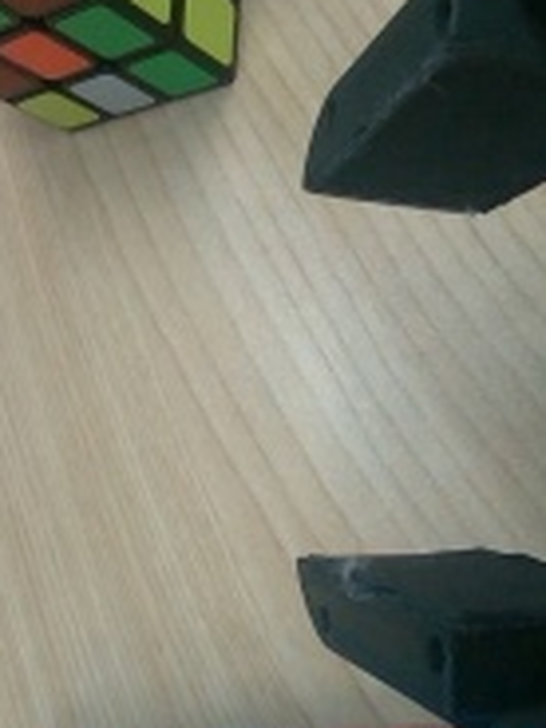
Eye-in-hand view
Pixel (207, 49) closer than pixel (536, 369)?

No.

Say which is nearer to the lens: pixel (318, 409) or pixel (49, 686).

Pixel (318, 409) is the nearer one.

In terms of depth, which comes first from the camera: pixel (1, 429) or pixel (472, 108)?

Pixel (472, 108), I think.

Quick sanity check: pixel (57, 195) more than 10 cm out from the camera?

Yes.

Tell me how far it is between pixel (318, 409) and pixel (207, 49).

It's about 8.1 cm.

